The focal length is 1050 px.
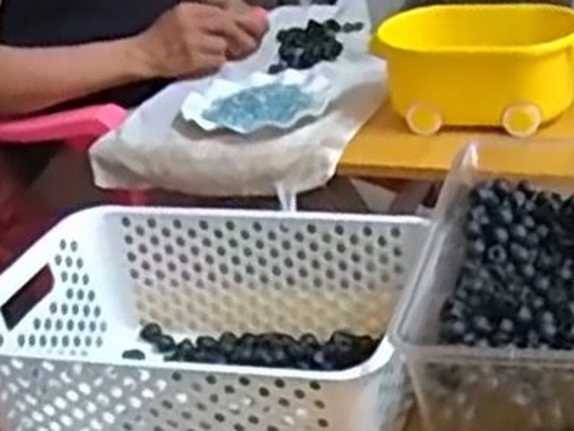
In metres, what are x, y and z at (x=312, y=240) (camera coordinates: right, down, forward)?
(0.020, 0.020, 0.818)

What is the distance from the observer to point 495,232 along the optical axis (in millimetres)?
773

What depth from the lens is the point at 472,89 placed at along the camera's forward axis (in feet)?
3.848

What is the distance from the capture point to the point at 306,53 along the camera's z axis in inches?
58.77

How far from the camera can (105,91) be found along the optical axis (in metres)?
1.442

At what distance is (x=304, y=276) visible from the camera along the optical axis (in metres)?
0.830

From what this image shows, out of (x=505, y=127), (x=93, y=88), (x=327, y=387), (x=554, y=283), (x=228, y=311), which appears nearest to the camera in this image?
(x=327, y=387)

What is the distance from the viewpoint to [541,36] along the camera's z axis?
3.831 ft

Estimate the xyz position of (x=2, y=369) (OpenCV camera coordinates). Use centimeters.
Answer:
(-18.9, 10.3, 72.1)

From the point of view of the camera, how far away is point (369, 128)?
1.239 m

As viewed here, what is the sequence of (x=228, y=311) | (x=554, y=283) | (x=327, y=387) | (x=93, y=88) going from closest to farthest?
(x=327, y=387) < (x=554, y=283) < (x=228, y=311) < (x=93, y=88)

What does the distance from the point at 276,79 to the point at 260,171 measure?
221 millimetres

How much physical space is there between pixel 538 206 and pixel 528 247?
0.038 meters

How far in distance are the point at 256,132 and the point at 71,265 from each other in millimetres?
428

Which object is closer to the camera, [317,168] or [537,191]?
[537,191]

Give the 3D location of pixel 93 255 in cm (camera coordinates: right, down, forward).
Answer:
(-15.4, 3.2, 86.6)

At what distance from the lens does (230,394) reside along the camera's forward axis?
0.651m

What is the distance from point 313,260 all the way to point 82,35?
2.456 ft

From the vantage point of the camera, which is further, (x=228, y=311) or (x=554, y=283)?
(x=228, y=311)

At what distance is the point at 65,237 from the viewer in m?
0.845

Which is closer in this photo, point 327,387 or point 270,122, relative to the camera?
point 327,387

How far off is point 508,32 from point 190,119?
387mm

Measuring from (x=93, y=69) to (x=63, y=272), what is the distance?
2.141ft
